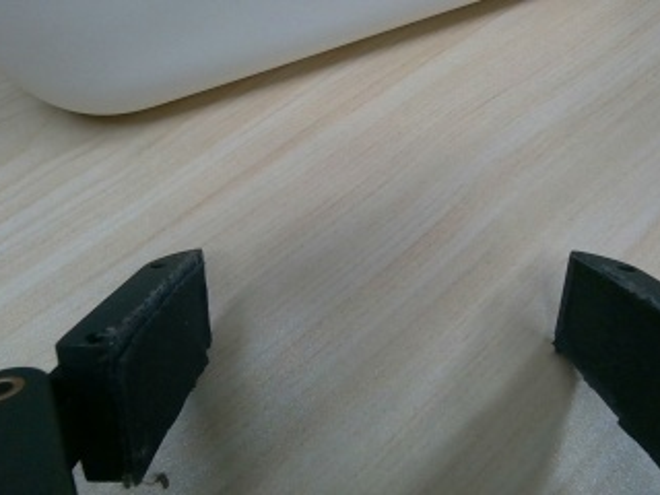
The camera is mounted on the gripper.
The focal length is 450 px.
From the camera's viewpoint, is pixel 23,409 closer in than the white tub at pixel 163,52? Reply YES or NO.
YES.
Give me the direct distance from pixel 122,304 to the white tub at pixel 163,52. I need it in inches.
roughly 3.5 inches
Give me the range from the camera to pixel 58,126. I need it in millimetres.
The camera is 147 millimetres from pixel 58,126.
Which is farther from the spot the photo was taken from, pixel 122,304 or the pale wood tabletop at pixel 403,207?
Looks like the pale wood tabletop at pixel 403,207.
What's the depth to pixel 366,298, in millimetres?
Somewhere near 115 millimetres.
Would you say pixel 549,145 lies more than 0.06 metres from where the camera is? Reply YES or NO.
YES.
